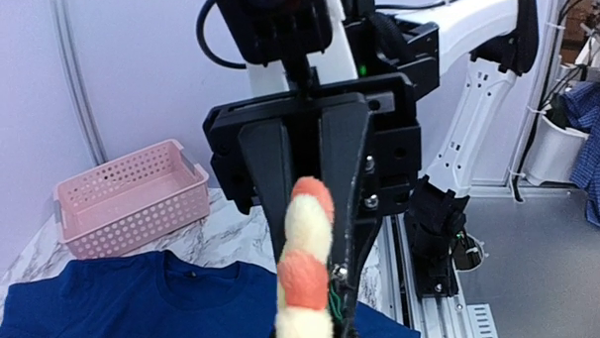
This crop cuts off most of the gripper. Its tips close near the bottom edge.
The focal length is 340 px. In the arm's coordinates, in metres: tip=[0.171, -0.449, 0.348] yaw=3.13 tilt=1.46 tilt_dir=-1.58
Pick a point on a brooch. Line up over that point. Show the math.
Brooch: at (302, 294)
Spot straight below the gripper: (314, 335)
Error right in the picture ≈ -0.003 m
Error up in the picture ≈ -0.011 m (measured in the arm's xy plane; from this camera angle, the point appears above the landing spot)
Picture right, in the arm's axes = (cos(yaw), sin(yaw)) = (cos(3.13), sin(3.13)) = (-1.000, 0.012)
Picture up, in the arm's axes = (-sin(yaw), cos(yaw)) = (-0.012, -1.000)
Move = error right · picture right + error up · picture up = -0.003 · (-1.000, 0.012) + (-0.011) · (-0.012, -1.000) = (0.003, 0.011) m
Target = tip + move = (0.171, -0.449) + (0.003, 0.011) = (0.174, -0.438) m
Distance to move = √(0.003² + 0.011²) = 0.011 m
Lined up before the move (within 0.02 m)? 0.011 < 0.02, so yes
